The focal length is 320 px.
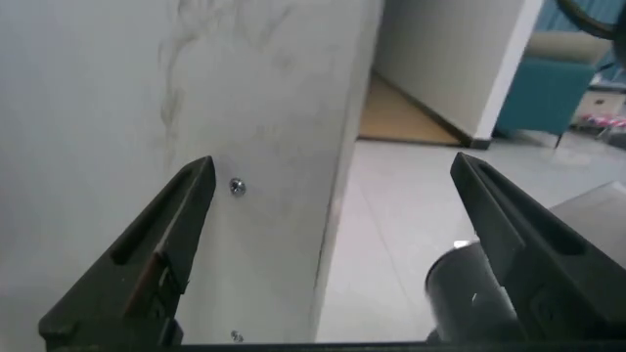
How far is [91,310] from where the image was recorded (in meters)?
0.07

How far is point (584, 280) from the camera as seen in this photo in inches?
2.70

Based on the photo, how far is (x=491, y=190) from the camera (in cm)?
10.2

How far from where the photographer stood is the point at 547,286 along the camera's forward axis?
75 millimetres

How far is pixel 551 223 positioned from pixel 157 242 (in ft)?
0.34

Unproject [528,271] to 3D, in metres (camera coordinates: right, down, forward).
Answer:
(0.056, 0.023, 0.081)

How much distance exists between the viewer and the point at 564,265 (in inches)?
2.84

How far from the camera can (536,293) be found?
0.261 ft

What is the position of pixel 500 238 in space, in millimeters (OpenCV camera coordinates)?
(56, 17, 94)

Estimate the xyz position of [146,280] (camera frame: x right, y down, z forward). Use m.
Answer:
(-0.038, 0.023, 0.074)

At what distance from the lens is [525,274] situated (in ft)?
0.27

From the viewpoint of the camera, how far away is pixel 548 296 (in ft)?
0.25

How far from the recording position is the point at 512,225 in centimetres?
8.9
